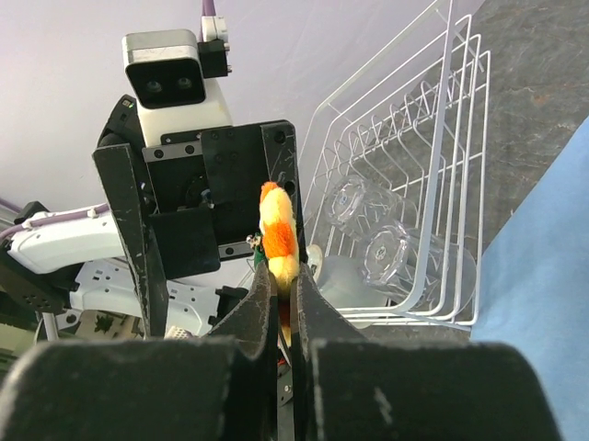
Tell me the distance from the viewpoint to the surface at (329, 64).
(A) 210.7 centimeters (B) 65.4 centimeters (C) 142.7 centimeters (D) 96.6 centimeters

(B)

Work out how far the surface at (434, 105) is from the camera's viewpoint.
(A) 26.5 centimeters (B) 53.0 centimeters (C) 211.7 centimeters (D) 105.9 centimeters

(B)

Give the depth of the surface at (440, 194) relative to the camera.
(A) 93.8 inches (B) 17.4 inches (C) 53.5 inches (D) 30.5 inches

(B)

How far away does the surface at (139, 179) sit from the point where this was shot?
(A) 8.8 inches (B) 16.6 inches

(A)

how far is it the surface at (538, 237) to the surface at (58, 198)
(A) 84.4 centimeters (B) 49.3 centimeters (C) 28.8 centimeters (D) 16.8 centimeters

(A)

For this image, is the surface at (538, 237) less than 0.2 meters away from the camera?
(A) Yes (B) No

(B)

